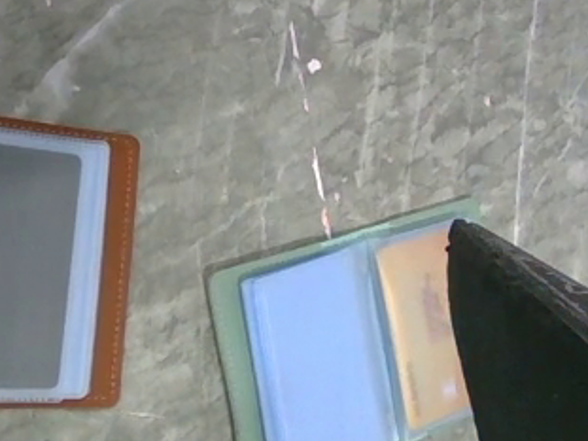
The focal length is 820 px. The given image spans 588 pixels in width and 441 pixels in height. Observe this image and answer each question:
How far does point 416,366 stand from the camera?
0.392m

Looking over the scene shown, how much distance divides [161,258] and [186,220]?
19 mm

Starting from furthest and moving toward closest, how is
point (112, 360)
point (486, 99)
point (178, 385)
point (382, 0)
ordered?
point (486, 99) → point (382, 0) → point (178, 385) → point (112, 360)

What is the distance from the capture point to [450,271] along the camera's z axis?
0.150 metres

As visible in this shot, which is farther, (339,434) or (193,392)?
(339,434)

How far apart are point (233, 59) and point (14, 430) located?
0.172 meters

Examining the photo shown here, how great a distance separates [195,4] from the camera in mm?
339

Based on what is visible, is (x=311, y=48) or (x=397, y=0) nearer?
(x=311, y=48)

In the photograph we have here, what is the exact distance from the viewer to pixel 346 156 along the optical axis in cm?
38.3

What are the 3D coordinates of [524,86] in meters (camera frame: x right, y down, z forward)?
(0.126, -0.074, 0.450)

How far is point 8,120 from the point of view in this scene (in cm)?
28.9

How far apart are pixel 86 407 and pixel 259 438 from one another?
0.080m

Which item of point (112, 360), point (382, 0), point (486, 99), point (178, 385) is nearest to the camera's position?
point (112, 360)

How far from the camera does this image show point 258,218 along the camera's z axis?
356 millimetres

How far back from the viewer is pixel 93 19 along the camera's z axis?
1.028ft

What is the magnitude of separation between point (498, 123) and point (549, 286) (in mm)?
341

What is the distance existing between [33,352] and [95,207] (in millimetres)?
57

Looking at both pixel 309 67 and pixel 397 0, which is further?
pixel 397 0

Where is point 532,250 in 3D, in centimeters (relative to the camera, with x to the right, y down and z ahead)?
(12.7, 1.5, 45.2)

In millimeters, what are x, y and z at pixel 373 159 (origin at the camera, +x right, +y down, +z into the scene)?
(37, -29, 391)

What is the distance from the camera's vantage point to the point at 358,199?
0.387 m

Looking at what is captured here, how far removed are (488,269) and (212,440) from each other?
0.789 feet

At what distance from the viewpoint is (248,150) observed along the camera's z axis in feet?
1.159
